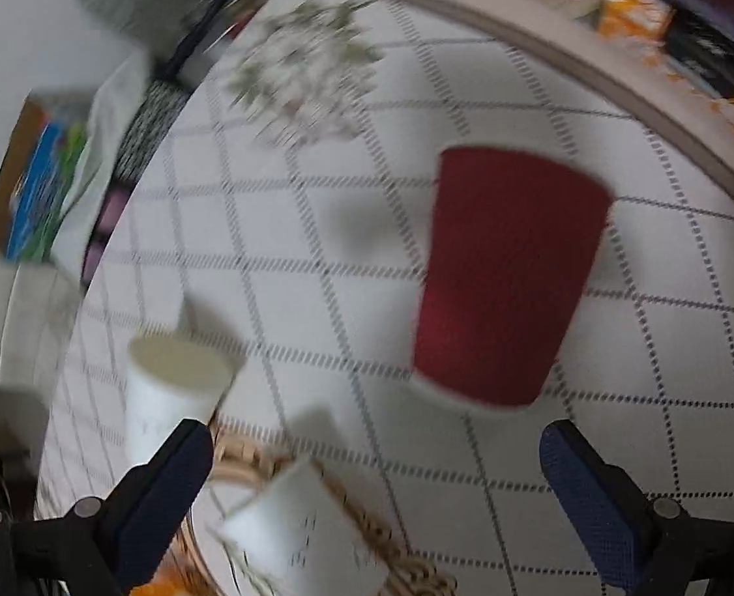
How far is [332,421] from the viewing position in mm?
246

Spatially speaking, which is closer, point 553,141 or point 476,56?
point 553,141

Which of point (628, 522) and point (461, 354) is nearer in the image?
point (628, 522)

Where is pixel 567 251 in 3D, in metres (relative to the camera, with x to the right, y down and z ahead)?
(0.083, -0.020, 0.150)

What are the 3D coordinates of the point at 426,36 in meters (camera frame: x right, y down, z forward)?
(0.043, -0.194, 0.246)

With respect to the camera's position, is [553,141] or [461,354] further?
[553,141]

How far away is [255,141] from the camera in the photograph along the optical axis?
0.29 meters

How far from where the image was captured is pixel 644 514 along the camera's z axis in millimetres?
61

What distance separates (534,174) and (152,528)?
17.3cm

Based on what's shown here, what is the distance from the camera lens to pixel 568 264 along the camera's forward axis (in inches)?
5.98

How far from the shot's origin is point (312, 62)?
0.906ft

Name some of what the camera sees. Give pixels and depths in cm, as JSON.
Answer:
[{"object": "red paper cup", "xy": [509, 274], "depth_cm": 15.5}]

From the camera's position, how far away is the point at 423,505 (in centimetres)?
22.1

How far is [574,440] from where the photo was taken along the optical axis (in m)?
0.09

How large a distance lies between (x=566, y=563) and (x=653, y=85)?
0.32m

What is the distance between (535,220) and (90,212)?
878 millimetres

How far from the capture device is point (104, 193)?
692mm

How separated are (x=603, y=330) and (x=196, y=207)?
306mm
